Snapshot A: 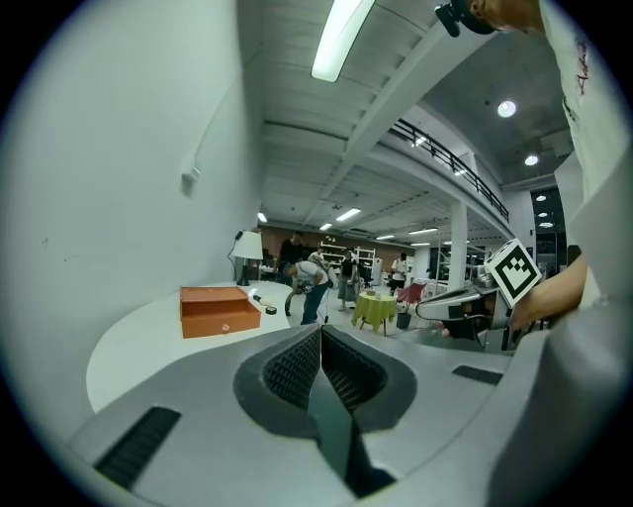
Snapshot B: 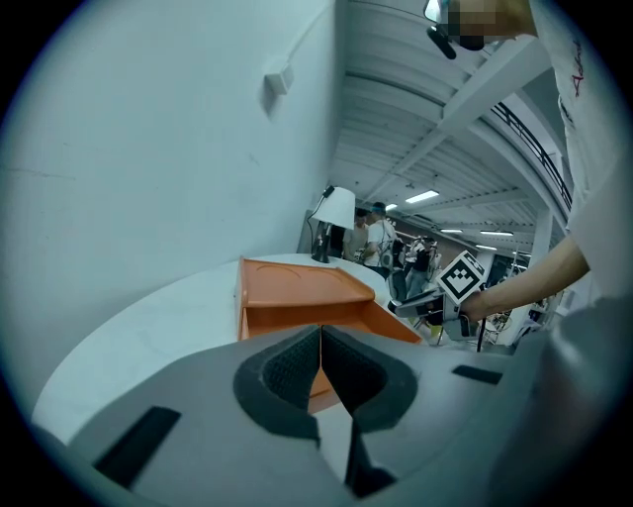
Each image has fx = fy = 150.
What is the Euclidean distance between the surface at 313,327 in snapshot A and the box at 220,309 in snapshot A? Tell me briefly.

Roughly 0.53 m.

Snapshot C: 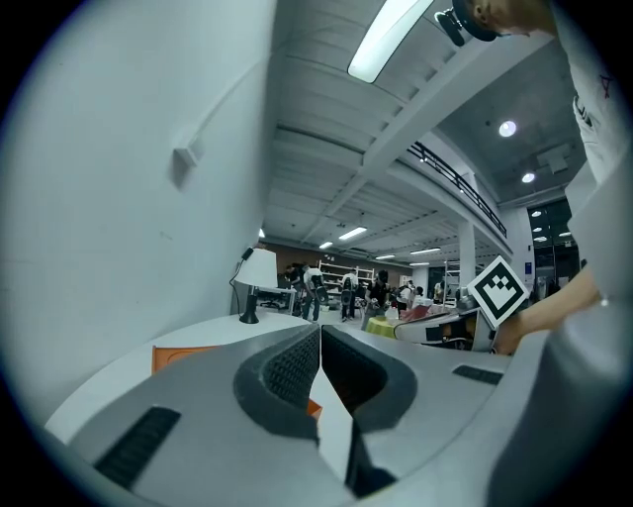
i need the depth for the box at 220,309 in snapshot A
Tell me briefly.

Somewhere near 0.46 m.

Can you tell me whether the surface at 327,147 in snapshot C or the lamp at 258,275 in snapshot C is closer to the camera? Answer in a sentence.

Pretty sure it's the lamp at 258,275 in snapshot C.

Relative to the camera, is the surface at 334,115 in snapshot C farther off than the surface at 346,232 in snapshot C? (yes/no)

No

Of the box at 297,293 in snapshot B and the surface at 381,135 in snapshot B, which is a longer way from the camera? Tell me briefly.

The surface at 381,135 in snapshot B, by depth.

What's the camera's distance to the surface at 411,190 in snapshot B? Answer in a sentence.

Its depth is about 3.27 m.

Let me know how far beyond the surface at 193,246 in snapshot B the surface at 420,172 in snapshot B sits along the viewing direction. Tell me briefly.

Around 2.29 m deeper.

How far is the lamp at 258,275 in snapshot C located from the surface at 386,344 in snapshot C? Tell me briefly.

Looks like 0.64 m.

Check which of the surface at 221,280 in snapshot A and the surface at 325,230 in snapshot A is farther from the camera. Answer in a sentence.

The surface at 325,230 in snapshot A is farther.

